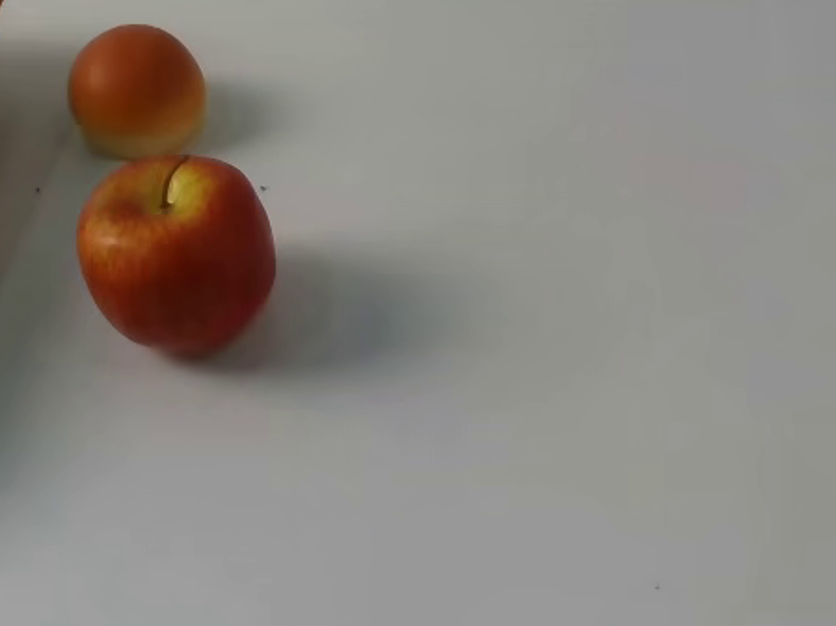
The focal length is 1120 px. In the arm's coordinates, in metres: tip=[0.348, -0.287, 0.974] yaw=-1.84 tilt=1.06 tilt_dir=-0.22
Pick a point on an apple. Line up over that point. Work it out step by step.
Apple: at (175, 252)
Where the gripper would land: below the image
Offset right in the image: about -0.101 m
Offset up in the image: about 0.223 m
Image right, in the arm's axes = (cos(yaw), sin(yaw)) = (cos(-1.84), sin(-1.84)) = (-0.266, -0.964)
Image up, in the arm's axes = (-sin(yaw), cos(yaw)) = (0.964, -0.266)
Move = offset right * image right + offset up * image up = -0.101 * (-0.266, -0.964) + 0.223 * (0.964, -0.266) = (0.242, 0.038) m
Target = tip + move = (0.348, -0.287) + (0.242, 0.038) = (0.590, -0.249) m
Distance to move = sqrt(0.242^2 + 0.038^2) = 0.245 m
Lined up before moving (within 0.02 m)? 0.245 >= 0.02, so no
